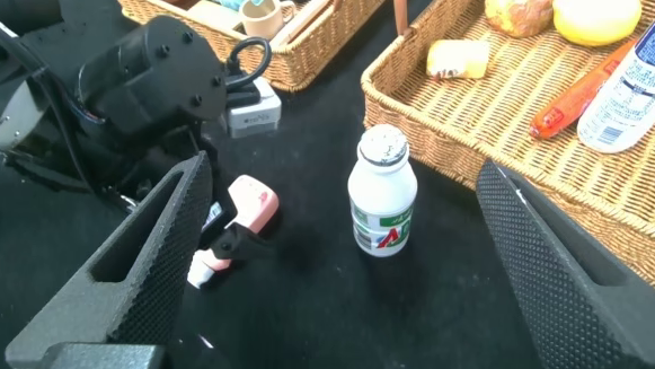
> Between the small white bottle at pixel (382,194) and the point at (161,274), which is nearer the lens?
the point at (161,274)
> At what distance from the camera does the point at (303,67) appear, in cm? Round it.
45 centimeters
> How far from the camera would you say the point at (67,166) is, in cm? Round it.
22 centimeters
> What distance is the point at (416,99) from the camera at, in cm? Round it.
43 centimeters
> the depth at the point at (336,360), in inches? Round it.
12 inches
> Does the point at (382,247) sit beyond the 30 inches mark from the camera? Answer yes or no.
no
